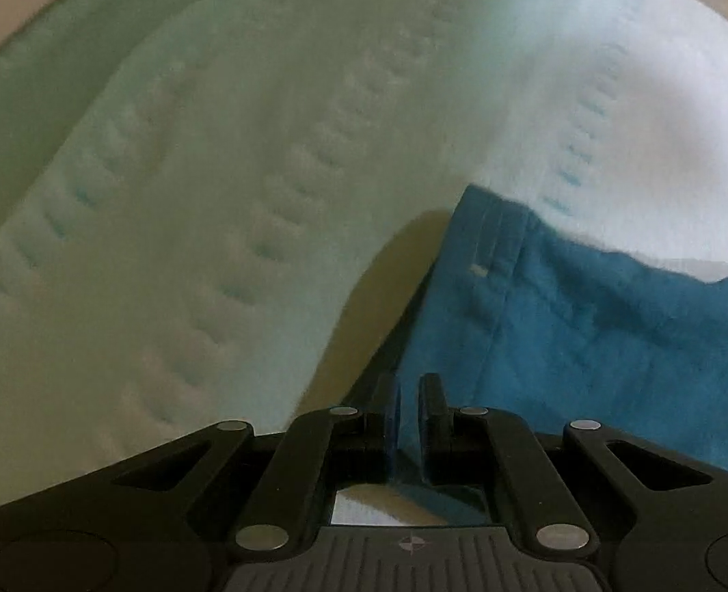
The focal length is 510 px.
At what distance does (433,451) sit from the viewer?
9.9 cm

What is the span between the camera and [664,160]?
12.69 inches

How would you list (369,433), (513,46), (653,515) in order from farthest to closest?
(513,46)
(369,433)
(653,515)

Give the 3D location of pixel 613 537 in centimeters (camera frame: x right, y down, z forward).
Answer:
(3.7, 3.7, 6.5)

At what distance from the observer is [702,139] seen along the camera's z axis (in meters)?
0.34

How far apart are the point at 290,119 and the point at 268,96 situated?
0.090 ft

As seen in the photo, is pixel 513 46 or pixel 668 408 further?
pixel 513 46

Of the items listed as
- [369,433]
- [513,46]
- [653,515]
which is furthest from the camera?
[513,46]

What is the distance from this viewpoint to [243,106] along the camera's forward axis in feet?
1.06

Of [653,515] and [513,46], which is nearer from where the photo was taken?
[653,515]

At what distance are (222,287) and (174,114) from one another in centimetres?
13.7

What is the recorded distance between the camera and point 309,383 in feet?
0.82

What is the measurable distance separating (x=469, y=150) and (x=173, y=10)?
0.885 ft

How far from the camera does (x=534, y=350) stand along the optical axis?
23.3cm

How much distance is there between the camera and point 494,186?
0.30m

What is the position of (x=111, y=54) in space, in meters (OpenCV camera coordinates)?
(-0.201, -0.181, 0.329)

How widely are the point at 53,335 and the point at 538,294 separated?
0.26 m

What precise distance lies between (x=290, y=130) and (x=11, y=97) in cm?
23.7

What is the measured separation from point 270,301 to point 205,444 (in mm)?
181

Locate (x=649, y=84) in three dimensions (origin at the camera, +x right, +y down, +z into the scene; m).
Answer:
(0.237, -0.178, 0.356)

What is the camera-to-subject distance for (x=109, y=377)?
24.4 centimetres

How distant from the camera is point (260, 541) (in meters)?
0.06

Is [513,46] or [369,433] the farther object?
[513,46]
